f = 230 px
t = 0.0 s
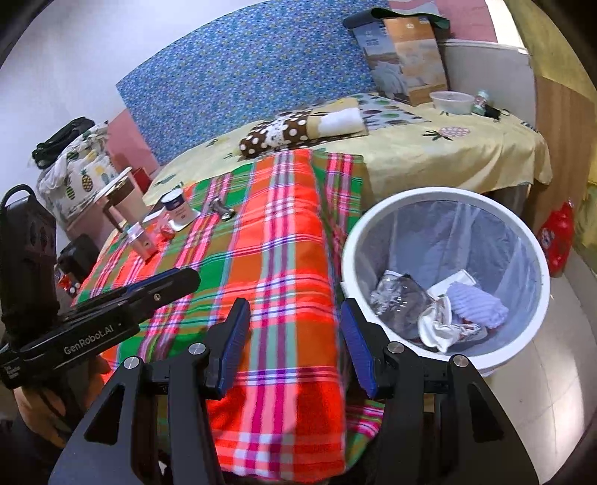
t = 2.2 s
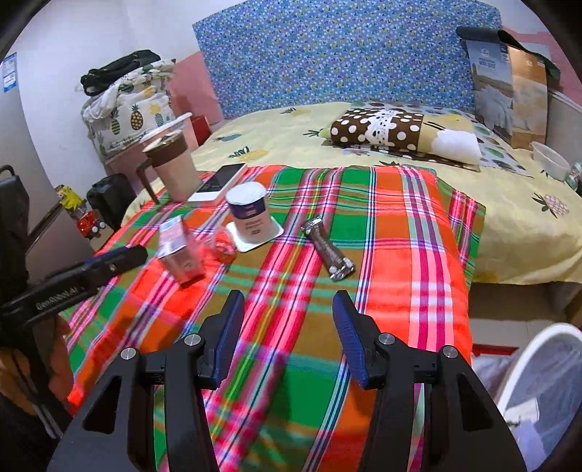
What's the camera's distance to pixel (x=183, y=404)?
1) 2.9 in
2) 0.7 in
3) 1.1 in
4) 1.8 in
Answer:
4)
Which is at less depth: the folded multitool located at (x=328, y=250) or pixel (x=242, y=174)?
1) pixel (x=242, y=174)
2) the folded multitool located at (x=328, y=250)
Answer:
2)
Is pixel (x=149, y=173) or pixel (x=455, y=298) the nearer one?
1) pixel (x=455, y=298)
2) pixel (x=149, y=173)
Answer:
1)
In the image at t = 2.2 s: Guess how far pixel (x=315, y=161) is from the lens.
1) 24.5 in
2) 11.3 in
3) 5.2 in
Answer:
1)
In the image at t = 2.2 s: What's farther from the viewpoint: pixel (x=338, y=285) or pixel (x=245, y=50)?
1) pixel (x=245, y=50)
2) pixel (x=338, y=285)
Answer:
1)
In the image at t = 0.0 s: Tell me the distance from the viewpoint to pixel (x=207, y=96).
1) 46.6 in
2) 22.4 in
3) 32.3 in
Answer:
1)
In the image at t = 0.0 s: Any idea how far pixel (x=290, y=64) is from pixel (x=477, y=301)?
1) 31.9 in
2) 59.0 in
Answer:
2)
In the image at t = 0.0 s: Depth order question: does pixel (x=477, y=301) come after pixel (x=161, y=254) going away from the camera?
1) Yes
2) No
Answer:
2)
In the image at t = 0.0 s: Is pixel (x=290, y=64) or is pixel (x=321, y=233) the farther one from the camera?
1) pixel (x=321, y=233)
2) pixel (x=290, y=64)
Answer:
2)
